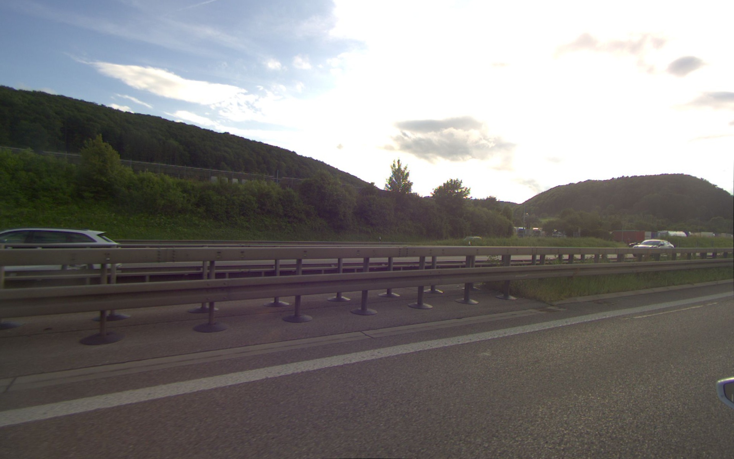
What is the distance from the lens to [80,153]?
36422 mm

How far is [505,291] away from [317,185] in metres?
39.2

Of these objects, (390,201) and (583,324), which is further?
(390,201)

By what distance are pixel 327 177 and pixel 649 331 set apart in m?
42.8

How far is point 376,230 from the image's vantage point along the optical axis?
48735 mm

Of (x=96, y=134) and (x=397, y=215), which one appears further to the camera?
(x=397, y=215)

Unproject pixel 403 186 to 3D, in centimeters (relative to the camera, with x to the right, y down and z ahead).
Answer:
(471, -620, 5326)

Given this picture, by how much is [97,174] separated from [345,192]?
24.2m

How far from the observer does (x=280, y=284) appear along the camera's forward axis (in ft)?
19.0

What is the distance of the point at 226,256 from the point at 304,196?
3918cm

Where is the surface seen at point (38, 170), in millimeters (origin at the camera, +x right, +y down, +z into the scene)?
(-27395, -4925, 31067)

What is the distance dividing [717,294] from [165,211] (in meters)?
37.8

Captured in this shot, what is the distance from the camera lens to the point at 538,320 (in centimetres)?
669

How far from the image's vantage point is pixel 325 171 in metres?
48.1

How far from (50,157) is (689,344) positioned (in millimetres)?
41744

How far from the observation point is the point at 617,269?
11.6 meters

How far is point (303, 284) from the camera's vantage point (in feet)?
19.6

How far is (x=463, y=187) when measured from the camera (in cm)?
6070

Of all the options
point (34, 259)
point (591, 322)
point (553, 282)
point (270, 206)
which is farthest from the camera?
point (270, 206)

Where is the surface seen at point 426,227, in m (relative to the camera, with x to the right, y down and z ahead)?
(8.26, -0.76, 54.95)

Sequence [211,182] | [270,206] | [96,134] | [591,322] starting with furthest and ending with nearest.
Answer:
[270,206], [211,182], [96,134], [591,322]

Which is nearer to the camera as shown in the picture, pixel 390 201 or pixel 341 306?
pixel 341 306

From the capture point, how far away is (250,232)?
38.2 m
